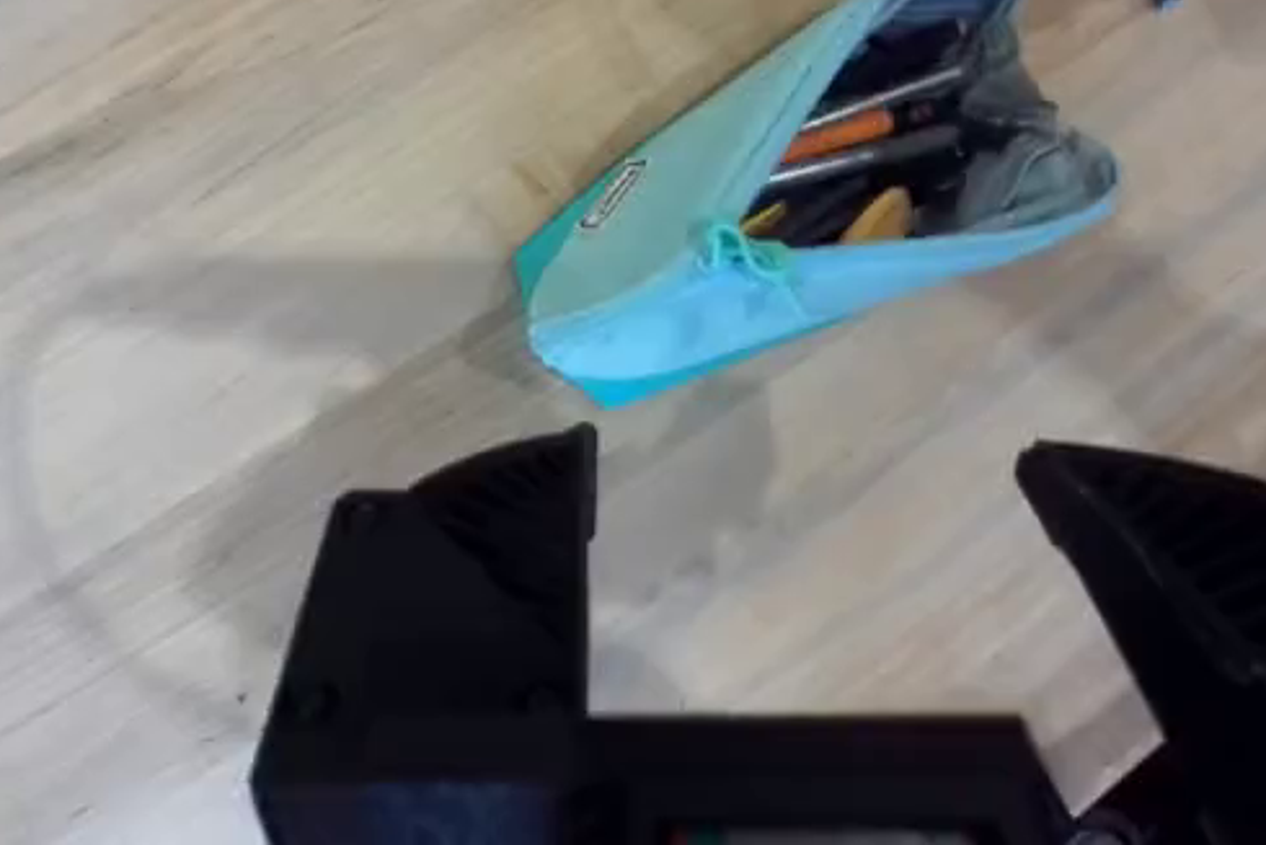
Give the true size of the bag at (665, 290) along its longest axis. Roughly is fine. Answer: 9 inches
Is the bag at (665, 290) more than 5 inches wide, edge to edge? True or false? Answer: false
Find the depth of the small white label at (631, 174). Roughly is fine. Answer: 14 inches
